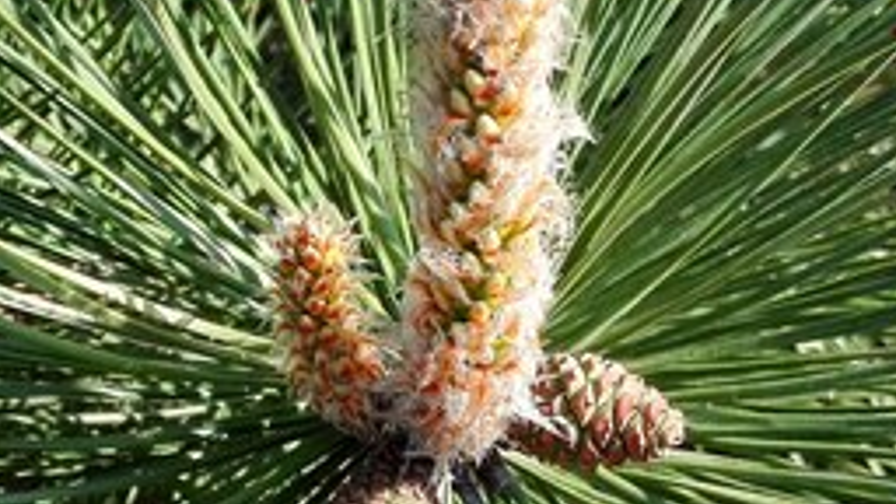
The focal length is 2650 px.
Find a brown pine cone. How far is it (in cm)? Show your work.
Pixel: (596, 414)
Endpoints: (519, 421), (687, 428)
Apparent span = sqrt((687 - 519)^2 + (428 - 421)^2) = 168 px
Actual span ≈ 1.9 cm
Depth = focal length * actual span / apparent span = 2650 * 1.9 / 168 = 30.0 cm
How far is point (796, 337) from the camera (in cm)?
31.7
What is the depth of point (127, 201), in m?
0.32
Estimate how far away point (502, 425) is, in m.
0.31
